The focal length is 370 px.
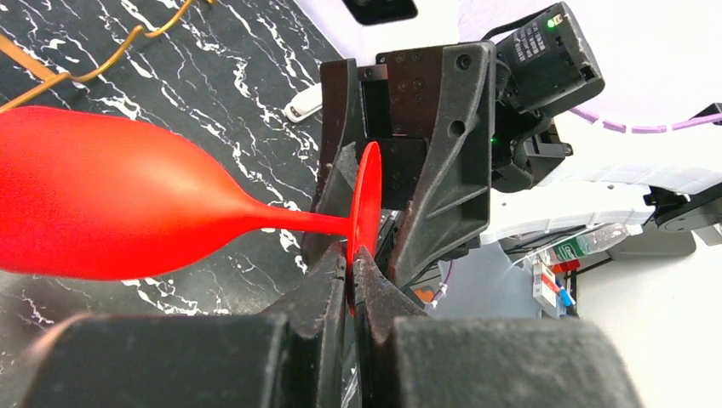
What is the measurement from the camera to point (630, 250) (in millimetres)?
2670

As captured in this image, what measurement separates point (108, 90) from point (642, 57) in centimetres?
71.8

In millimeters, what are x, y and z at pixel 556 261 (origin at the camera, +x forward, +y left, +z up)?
(883, -488, -130)

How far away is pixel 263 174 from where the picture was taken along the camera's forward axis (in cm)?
47.8

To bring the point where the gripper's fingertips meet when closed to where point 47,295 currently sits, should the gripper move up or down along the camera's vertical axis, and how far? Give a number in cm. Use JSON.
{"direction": "down", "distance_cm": 5.4}

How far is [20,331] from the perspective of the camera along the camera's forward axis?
28.0 centimetres

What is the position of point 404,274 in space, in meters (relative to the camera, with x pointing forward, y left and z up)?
(0.170, -0.023, -0.031)

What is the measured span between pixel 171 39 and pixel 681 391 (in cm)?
267.5

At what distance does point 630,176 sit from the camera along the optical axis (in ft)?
1.18

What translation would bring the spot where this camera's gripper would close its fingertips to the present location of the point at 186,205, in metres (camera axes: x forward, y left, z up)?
(0.003, 0.067, 0.019)

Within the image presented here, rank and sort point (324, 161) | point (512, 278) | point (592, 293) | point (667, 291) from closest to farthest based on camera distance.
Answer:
point (324, 161) < point (512, 278) < point (667, 291) < point (592, 293)

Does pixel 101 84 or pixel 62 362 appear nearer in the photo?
pixel 62 362

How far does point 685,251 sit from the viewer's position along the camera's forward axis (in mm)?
2390

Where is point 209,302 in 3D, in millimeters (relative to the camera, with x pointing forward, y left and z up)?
(378, 149, -98)

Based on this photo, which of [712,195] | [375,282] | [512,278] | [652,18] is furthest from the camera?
[512,278]

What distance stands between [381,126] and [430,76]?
48 mm

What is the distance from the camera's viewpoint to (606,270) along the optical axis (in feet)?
8.90

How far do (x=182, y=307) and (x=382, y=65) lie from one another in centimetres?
29.6

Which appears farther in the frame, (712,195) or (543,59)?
(712,195)

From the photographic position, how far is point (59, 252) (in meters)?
0.14

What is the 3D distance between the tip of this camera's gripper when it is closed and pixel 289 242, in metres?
0.33

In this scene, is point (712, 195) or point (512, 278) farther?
point (512, 278)

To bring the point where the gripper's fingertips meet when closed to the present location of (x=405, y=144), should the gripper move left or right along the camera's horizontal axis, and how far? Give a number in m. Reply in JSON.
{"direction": "right", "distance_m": 0.033}

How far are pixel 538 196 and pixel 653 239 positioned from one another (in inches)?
113.52

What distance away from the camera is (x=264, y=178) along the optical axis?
0.48 metres

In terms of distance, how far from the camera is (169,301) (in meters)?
0.35

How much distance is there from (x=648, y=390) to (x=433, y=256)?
258.2cm
